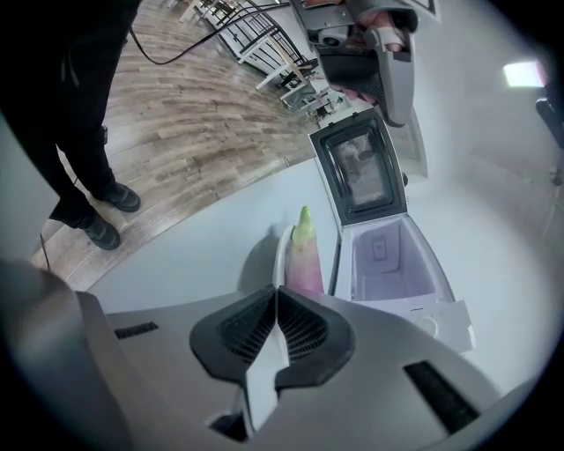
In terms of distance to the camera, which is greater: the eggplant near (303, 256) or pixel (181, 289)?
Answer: eggplant near (303, 256)
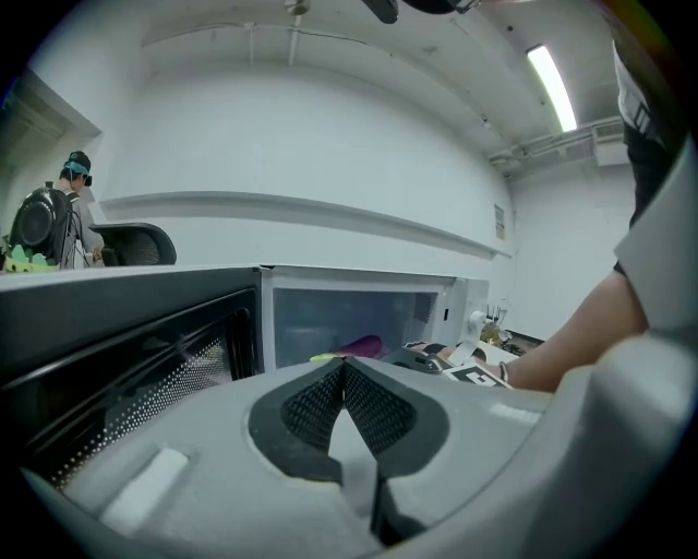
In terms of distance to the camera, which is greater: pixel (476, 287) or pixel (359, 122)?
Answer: pixel (359, 122)
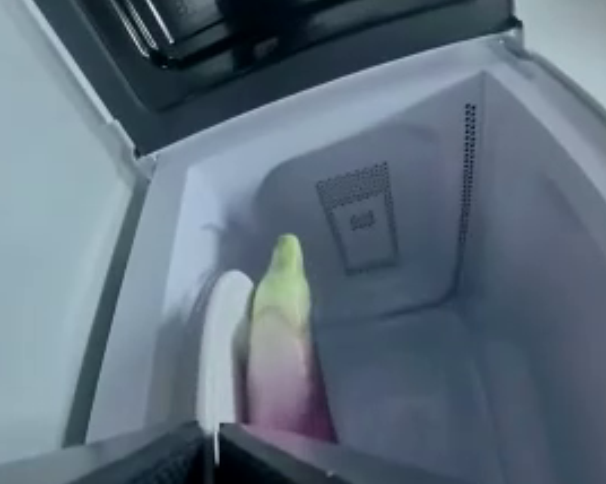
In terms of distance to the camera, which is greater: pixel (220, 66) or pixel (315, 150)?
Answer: pixel (315, 150)
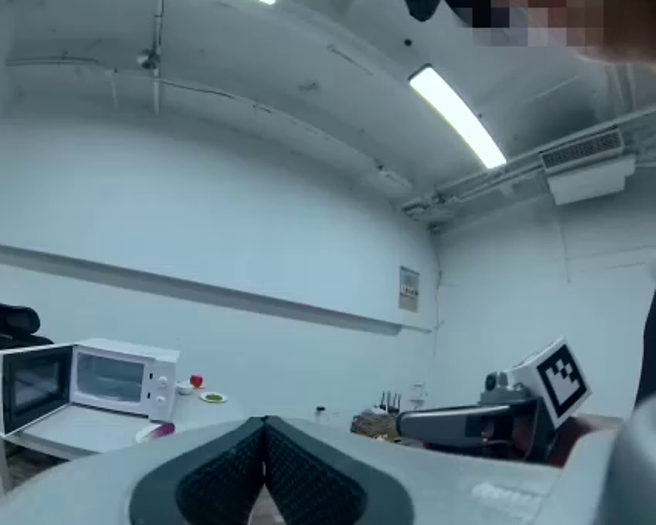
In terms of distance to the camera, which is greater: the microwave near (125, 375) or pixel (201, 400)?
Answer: pixel (201, 400)
